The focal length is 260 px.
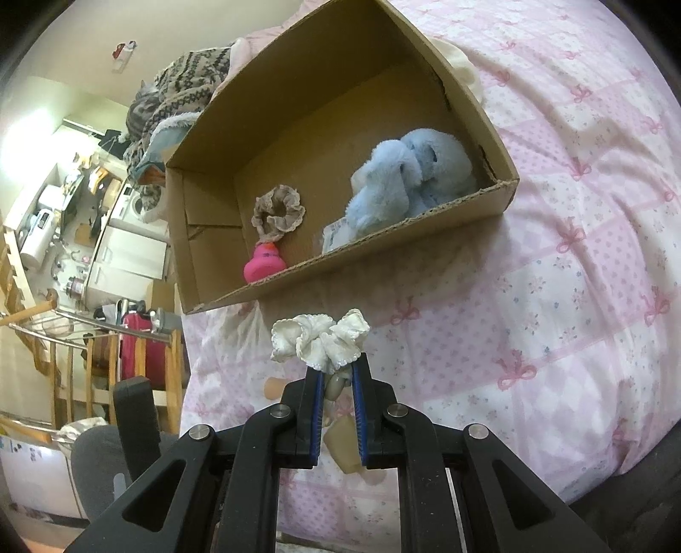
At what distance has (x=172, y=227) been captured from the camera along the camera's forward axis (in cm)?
23.5

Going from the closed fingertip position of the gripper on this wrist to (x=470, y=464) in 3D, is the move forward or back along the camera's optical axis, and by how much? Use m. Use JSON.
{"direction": "back", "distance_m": 0.077}

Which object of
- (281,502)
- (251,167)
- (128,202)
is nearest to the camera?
(281,502)

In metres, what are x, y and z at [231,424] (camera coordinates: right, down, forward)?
(-0.136, 0.165, 0.286)

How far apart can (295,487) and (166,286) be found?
234.4 cm

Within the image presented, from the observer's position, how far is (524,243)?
0.449ft

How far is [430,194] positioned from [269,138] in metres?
0.217

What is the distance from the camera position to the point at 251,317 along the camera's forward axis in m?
0.300

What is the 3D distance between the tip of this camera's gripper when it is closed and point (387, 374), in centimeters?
6.7

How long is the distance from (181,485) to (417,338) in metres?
0.163

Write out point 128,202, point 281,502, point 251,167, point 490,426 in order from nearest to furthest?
point 490,426 → point 281,502 → point 251,167 → point 128,202

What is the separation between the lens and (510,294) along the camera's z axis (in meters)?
0.136

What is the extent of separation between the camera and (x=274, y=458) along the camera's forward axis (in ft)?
0.199

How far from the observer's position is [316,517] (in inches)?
6.30

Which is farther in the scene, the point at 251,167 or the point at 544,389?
the point at 251,167

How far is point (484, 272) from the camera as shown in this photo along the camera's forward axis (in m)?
0.152

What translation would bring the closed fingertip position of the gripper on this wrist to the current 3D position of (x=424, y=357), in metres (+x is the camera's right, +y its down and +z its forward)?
(0.058, 0.006, 0.038)

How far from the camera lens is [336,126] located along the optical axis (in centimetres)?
22.3

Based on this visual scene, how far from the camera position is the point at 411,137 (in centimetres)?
13.5

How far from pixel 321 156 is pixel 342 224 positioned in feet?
0.266

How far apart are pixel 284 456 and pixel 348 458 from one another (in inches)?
4.84

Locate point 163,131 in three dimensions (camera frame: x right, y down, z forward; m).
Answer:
(-0.463, -0.434, 0.477)

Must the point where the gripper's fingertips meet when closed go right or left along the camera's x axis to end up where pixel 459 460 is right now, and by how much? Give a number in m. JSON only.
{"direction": "right", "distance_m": 0.034}

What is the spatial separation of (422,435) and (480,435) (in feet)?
0.060

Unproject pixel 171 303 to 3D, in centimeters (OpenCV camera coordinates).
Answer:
(-143.0, 7.4, 192.2)

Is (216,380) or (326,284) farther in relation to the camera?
(216,380)

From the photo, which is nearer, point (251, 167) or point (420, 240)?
point (420, 240)
